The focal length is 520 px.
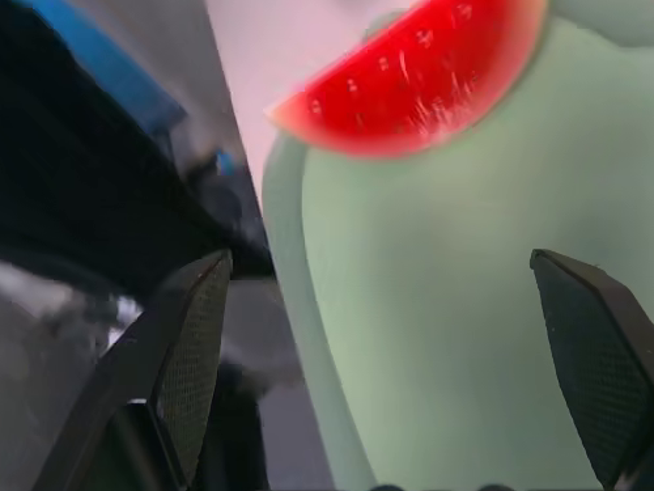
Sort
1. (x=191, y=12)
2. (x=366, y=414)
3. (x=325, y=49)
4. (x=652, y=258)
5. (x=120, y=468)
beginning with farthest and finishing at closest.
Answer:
(x=191, y=12)
(x=325, y=49)
(x=366, y=414)
(x=652, y=258)
(x=120, y=468)

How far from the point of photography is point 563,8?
252 mm

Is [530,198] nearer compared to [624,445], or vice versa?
[624,445]

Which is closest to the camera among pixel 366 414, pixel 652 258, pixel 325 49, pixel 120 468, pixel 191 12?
pixel 120 468

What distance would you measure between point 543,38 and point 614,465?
0.734 feet

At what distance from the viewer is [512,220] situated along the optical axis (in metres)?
0.23

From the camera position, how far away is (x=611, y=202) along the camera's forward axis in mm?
208

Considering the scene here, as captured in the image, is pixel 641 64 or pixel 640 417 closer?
pixel 640 417

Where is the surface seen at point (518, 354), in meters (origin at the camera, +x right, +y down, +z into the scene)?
(0.078, 0.044, 0.207)

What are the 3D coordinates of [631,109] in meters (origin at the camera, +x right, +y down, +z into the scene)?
(0.132, -0.059, 0.217)

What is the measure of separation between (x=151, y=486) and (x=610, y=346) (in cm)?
8.3

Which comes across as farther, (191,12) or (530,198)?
(191,12)

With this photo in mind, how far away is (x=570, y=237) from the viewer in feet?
0.70

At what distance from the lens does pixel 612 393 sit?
8.9 cm

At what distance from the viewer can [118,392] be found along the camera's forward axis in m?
0.08

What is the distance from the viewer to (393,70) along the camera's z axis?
0.23 m

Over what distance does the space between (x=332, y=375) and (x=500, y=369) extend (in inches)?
3.05

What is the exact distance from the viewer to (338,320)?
0.25m

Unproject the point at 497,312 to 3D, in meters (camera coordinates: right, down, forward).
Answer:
(0.073, 0.028, 0.217)

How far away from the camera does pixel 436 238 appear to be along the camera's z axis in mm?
245

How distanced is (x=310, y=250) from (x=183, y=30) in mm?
976

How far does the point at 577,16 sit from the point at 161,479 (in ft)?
0.88

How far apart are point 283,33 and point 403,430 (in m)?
0.28
